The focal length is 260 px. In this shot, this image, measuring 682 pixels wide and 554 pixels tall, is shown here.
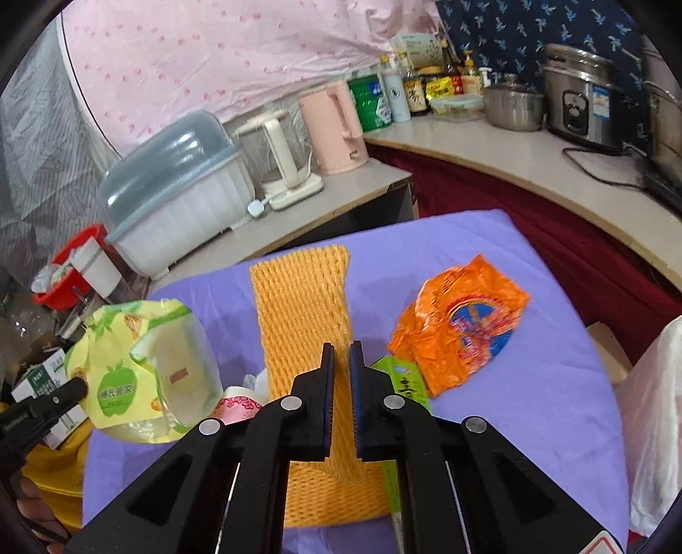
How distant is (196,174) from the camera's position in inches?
17.99

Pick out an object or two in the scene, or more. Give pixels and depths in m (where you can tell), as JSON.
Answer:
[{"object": "green box", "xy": [403, 383], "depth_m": 0.173}, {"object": "orange foam net sleeve", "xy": [305, 307]}, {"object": "crumpled orange wrapper", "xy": [460, 328], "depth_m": 0.209}, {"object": "white plastic bag", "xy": [657, 418]}]

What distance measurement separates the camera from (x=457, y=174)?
1.688 ft

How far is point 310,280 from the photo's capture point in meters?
0.151

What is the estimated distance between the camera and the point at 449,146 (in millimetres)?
480

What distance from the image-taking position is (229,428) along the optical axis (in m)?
0.065

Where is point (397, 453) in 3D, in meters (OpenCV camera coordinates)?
(0.015, 0.047, 0.062)

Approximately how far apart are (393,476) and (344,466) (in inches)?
2.27

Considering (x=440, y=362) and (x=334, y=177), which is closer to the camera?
(x=440, y=362)

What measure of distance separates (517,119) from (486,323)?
60.6 cm

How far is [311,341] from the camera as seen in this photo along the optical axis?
0.138 metres

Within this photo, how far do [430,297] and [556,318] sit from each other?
0.143 meters

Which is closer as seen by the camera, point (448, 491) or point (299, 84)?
point (448, 491)

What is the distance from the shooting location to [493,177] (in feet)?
1.361

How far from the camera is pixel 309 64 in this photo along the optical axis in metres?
0.599

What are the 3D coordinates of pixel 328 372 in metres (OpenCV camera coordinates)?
(-0.005, 0.032, 0.096)

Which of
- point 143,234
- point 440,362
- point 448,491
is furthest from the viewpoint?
point 143,234

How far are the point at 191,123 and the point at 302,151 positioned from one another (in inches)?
12.99
